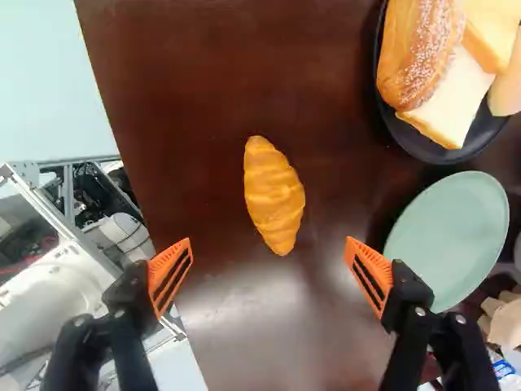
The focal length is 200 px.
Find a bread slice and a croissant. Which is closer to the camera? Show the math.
Bread slice: pixel (444, 118), depth ≈ 24.4 cm
Croissant: pixel (273, 189), depth ≈ 20.3 cm
Comparison: 20.3 < 24.4
Answer: croissant
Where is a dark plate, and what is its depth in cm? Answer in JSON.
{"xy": [487, 125], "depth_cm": 27.6}
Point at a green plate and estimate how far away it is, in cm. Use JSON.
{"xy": [449, 234], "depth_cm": 32.6}
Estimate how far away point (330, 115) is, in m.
0.240
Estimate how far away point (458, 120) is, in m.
0.249
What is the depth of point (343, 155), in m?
0.257
